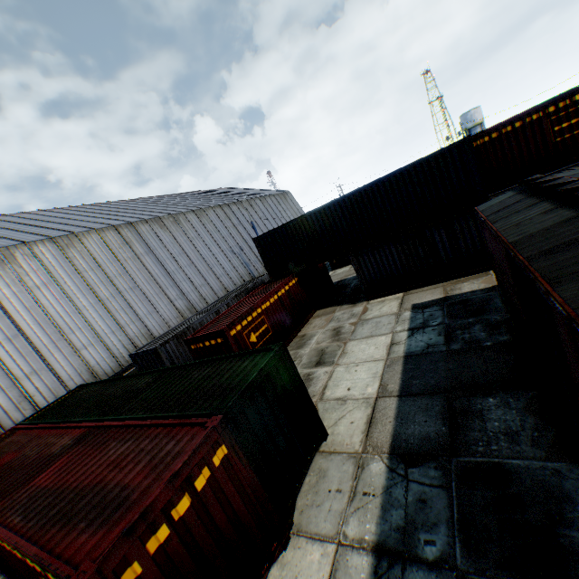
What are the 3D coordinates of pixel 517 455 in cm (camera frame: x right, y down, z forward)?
(430, 312, 545)

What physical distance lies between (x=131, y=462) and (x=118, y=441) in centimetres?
146

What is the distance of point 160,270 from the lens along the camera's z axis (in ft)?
77.0

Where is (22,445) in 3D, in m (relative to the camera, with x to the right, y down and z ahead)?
(-8.49, 4.96, 9.20)

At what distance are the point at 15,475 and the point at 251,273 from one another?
83.0ft

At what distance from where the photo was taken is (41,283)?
56.4 ft

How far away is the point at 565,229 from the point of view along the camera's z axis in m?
4.91

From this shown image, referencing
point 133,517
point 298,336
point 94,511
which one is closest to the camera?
point 133,517

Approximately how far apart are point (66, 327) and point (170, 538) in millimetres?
17433

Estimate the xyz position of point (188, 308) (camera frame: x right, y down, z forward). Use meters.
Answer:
(-8.25, 1.59, 23.69)

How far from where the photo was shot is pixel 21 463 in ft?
25.6

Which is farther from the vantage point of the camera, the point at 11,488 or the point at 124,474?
the point at 11,488

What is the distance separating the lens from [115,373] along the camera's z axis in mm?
17766

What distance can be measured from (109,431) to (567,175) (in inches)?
566

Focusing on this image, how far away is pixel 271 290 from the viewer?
15711mm

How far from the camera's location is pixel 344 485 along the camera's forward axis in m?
6.41

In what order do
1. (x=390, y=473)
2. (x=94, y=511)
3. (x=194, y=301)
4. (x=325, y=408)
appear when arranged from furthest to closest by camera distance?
(x=194, y=301) > (x=325, y=408) > (x=390, y=473) > (x=94, y=511)

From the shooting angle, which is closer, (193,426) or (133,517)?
(133,517)

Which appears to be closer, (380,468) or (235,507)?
(235,507)

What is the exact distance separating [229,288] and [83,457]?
22050 millimetres

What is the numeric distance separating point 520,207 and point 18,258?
2382cm

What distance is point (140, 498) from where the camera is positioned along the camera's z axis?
4301 mm

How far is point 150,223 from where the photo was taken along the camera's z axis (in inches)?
984
